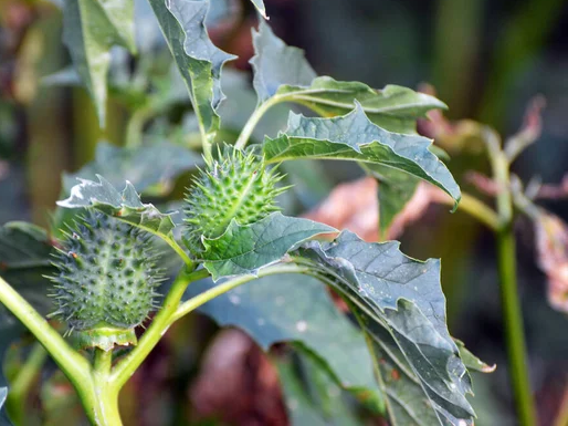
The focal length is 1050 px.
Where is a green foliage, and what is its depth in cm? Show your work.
Pixel: (359, 147)
Edge pixels: (269, 138), (448, 169)
Apparent size = √((448 - 269)² + (169 - 138)²) = 182 px
Real size ≈ 5.3 cm
Depth = focal length · real size / apparent size = 1050 · 5.3 / 182 = 30.6 cm
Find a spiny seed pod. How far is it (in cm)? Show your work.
Pixel: (105, 280)
Edge pixels: (104, 349), (105, 215)
Apparent size = √((105 - 104)² + (349 - 215)²) = 134 px
Real size ≈ 4.0 cm
Depth = focal length · real size / apparent size = 1050 · 4.0 / 134 = 31.3 cm
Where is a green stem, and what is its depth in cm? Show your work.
Pixel: (153, 330)
Edge pixels: (116, 386), (201, 270)
Apparent size = √((201 - 116)² + (386 - 270)²) = 144 px
Real size ≈ 4.2 cm
Depth = focal length · real size / apparent size = 1050 · 4.2 / 144 = 30.6 cm
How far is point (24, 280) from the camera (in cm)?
39.1
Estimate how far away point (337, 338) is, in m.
0.42
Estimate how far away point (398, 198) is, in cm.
37.0
